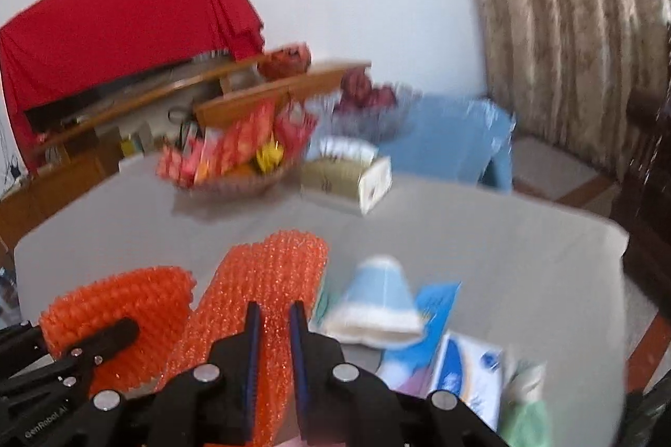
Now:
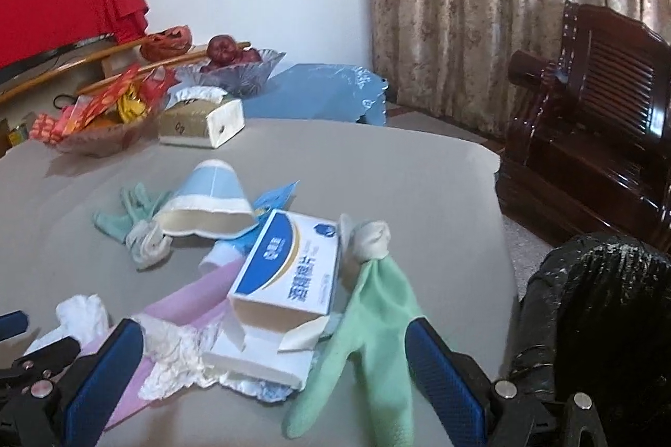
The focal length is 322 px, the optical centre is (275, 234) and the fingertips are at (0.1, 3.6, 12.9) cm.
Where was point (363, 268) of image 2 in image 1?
[518, 410]
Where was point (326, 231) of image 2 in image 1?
[491, 363]
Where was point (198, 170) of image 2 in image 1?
[366, 270]
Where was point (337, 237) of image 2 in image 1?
[500, 372]
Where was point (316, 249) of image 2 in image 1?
[484, 388]
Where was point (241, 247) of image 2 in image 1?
[409, 365]
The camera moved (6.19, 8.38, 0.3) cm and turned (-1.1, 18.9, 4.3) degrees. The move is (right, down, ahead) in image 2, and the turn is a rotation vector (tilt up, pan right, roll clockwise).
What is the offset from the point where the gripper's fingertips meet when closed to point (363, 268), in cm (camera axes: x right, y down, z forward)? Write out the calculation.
In image 1: (518, 410)
Lens distortion: too large to triangulate
Depth by eye: about 18.8 cm
Right of the camera: about 5.3 cm
Down from the camera: about 2.0 cm
Offset = (right, down, depth) - fingertips = (5.3, 2.0, 18.8) - (0.1, 3.6, 12.9) = (5.2, -1.6, 5.9) cm
Between the fingers? no
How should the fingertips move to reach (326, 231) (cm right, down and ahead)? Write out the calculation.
In image 1: (491, 363)
Lens distortion: too large to triangulate
Depth by eye: about 22.5 cm
Right of the camera = (x - centre x) * depth / focal length = (326 - 275) * 22.5 / 322 = 3.6 cm
Down from the camera = (y - centre y) * depth / focal length = (231 - 234) * 22.5 / 322 = -0.2 cm
Offset = (right, down, depth) - fingertips = (3.6, -0.2, 22.5) - (0.1, 3.6, 12.9) = (3.5, -3.8, 9.6) cm
Between the fingers? no
